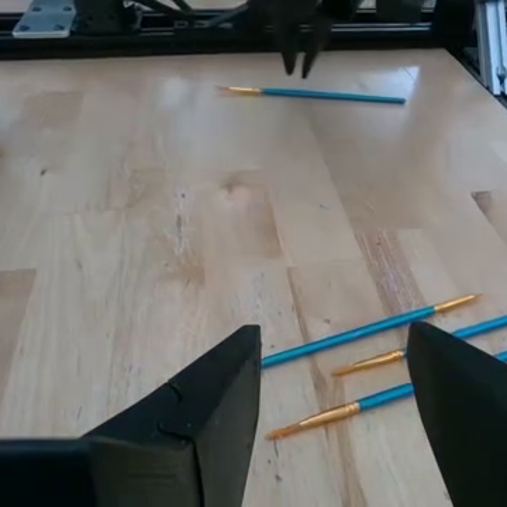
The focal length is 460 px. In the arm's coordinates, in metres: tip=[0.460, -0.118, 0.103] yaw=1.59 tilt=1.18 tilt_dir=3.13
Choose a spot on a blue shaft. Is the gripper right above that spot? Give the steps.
Blue shaft: pixel (400, 392)
Spot straight below the gripper: (301, 499)
Offset right in the image ≈ 0.047 m
Offset up in the image ≈ 0.046 m
Image right, in the arm's axes = (cos(yaw), sin(yaw)) = (cos(1.59), sin(1.59)) = (-0.019, 1.000)
Image up, in the arm's axes = (-sin(yaw), cos(yaw)) = (-1.000, -0.019)
Move = offset right × image right + offset up × image up = 0.047 × (-0.019, 1.000) + 0.046 × (-1.000, -0.019) = (-0.047, 0.046) m
New position = tip + move = (0.460, -0.118) + (-0.047, 0.046) = (0.413, -0.072) m
Distance to move = √((-0.047)² + 0.046²) = 0.066 m
Lined up (within 0.02 m)? 0.066 ≥ 0.02, so no
